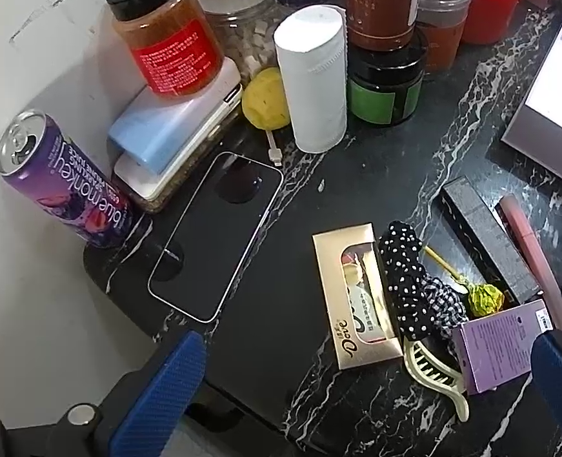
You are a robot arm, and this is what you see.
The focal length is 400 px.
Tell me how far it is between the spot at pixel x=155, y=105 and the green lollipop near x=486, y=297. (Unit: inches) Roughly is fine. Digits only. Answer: 12
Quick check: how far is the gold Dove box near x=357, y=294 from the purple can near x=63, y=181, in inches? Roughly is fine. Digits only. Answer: 9
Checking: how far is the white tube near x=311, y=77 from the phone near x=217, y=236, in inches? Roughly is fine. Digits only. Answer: 6
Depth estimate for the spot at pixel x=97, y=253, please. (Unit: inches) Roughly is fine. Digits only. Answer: 14
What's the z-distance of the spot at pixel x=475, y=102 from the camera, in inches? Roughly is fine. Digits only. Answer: 14
